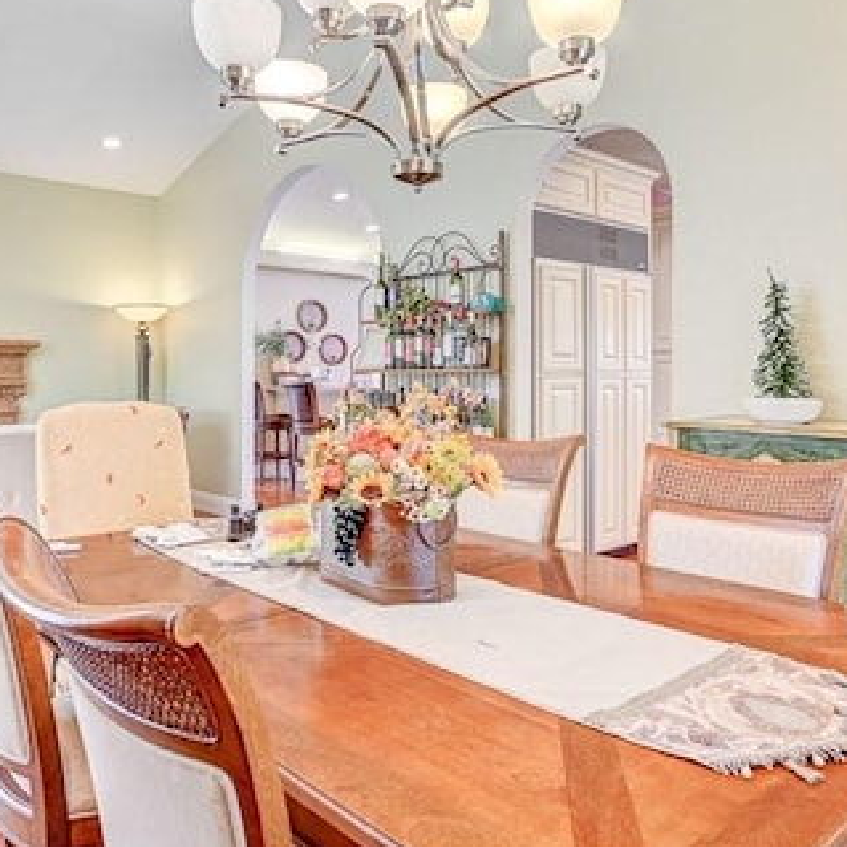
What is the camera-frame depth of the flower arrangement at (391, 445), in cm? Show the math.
Edges: (303, 471), (502, 471)
Physical size parallel to the image plane: about 38.5 cm
Apparent size = 502 - 303 = 199 px
Focal length: about 810 px
Depth = focal length * physical size / apparent size = 810 * 38.5 / 199 = 156.7 cm
